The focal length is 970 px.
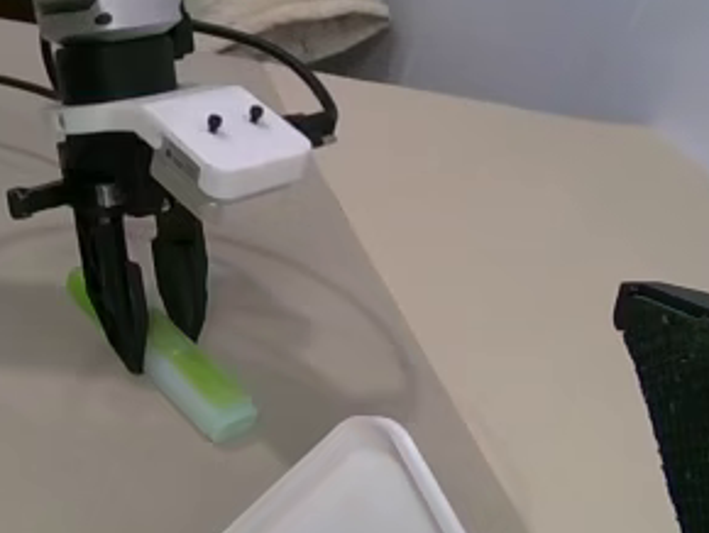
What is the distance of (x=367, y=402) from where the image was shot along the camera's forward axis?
439 mm

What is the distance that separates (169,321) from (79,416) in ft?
0.213

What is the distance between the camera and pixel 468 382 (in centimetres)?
47.8

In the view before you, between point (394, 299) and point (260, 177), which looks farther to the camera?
point (394, 299)

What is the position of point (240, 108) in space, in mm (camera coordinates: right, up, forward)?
(-42, 58, 350)

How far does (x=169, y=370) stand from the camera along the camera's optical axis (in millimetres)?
397

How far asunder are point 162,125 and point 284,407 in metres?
0.142

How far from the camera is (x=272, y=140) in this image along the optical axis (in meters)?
0.341

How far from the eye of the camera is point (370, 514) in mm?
266

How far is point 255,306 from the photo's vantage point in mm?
470

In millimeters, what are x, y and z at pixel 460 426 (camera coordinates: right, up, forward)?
(47, -72, 448)

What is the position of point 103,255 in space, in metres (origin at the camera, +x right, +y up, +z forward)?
(-0.101, 0.005, 0.381)

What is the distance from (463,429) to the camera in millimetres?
447

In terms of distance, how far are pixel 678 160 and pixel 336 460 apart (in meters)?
0.639

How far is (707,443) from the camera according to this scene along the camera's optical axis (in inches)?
3.60

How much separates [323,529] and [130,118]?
6.40 inches

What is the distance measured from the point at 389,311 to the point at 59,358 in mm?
181

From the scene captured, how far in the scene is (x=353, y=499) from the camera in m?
0.272

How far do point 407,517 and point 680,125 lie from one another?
0.672 m
